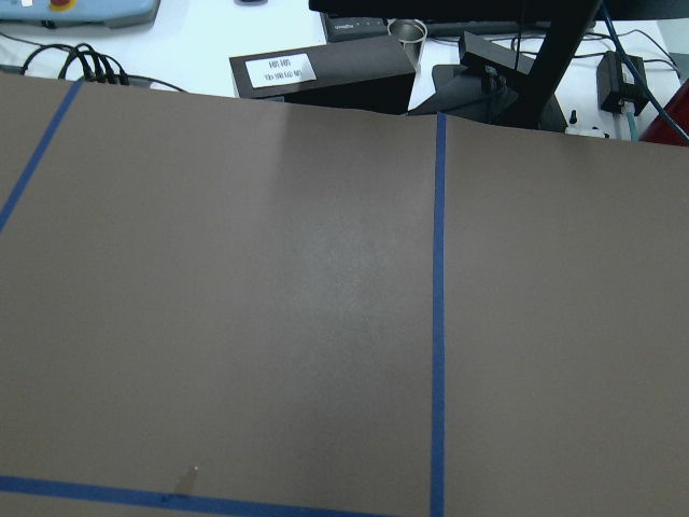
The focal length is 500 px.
How much more distant from the viewpoint is the spot at pixel [675, 218] than the spot at pixel [637, 394]? (in millimetres) Digits only.

93

Estimate the distance between the camera and the spot at pixel [648, 453]. (in millimetres) Digits only.

384

Camera distance of the spot at pixel [4, 488]? (in millimetres) Digits only.

342

Distance to the spot at pixel [264, 17] exceeds distance to the spot at pixel [315, 381] by how much? (in millimetres) Digits only.

371

Estimate depth: the spot at pixel [34, 461]. (in millimetres) Digits only.

352

How far apart are the spot at pixel [4, 488] and the spot at pixel [315, 381] in real space, point to point? (in millimetres) Digits only.

227

